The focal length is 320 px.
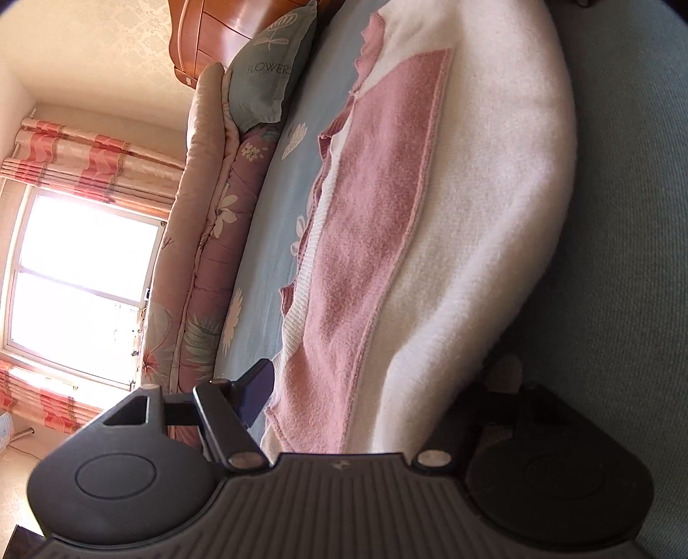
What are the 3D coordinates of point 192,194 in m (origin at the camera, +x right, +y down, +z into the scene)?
(-0.383, -0.251, 0.748)

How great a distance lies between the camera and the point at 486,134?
0.117 meters

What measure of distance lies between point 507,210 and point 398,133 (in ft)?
0.324

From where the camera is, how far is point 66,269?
182.0cm

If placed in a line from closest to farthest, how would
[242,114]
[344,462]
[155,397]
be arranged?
[344,462] → [155,397] → [242,114]

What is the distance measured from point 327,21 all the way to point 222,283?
0.811 m

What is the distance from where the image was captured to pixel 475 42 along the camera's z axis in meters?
0.127

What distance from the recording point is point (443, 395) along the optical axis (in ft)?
0.304

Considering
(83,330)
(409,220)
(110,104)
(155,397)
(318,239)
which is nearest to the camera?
(155,397)

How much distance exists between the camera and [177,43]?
0.972 meters

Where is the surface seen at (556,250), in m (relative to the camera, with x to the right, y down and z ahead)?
(0.074, -0.014, 0.091)

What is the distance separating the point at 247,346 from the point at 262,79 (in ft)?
2.049

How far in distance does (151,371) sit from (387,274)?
2.631 ft

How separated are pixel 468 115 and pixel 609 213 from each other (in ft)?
0.279

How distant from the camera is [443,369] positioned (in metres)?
0.095

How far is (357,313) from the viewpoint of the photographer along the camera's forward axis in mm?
170

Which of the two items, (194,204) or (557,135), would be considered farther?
(194,204)

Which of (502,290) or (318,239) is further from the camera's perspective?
(318,239)

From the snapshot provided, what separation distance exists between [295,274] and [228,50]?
1.189 metres

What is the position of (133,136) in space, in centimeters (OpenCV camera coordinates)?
(-159.7, -119.4, 188.3)

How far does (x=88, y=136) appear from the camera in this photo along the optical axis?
64.84 inches

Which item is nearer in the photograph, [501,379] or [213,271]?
[501,379]

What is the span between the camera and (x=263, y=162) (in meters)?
0.764
